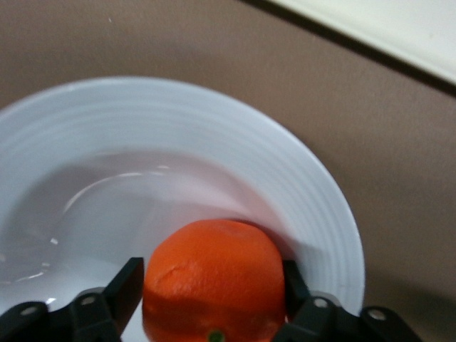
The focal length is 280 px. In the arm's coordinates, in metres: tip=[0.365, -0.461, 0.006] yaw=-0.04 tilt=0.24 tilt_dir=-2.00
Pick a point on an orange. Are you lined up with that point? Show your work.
Orange: at (214, 283)
Where the gripper would land: (214, 271)
Offset right in the picture: about 0.009 m
Offset up in the picture: about 0.032 m (measured in the arm's xy plane; from this camera angle, the point appears below the landing spot)
Picture right, in the arm's axes = (cos(yaw), sin(yaw)) = (cos(-0.04), sin(-0.04)) = (0.999, -0.040)
Picture up, in the arm's axes = (-sin(yaw), cos(yaw)) = (0.040, 0.999)
Move = offset right * picture right + offset up * picture up = 0.009 * (0.999, -0.040) + 0.032 * (0.040, 0.999) = (0.010, 0.032) m
Goal = tip + move = (0.365, -0.461) + (0.010, 0.032) = (0.375, -0.429) m
Length of the move = sqrt(0.010^2 + 0.032^2) = 0.034 m
Lined up (within 0.02 m)? 0.034 >= 0.02, so no
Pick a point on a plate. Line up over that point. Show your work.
Plate: at (112, 162)
Where the gripper would land: (214, 271)
Offset right in the picture: about -0.051 m
Offset up in the picture: about 0.072 m
Picture right, in the arm's axes = (cos(yaw), sin(yaw)) = (cos(-0.04), sin(-0.04)) = (0.999, -0.040)
Picture up, in the arm's axes = (-sin(yaw), cos(yaw)) = (0.040, 0.999)
Move = offset right * picture right + offset up * picture up = -0.051 * (0.999, -0.040) + 0.072 * (0.040, 0.999) = (-0.048, 0.074) m
Goal = tip + move = (0.365, -0.461) + (-0.048, 0.074) = (0.317, -0.387) m
Length of the move = sqrt((-0.048)^2 + 0.074^2) = 0.088 m
Lined up before moving (within 0.02 m)? 0.088 >= 0.02, so no
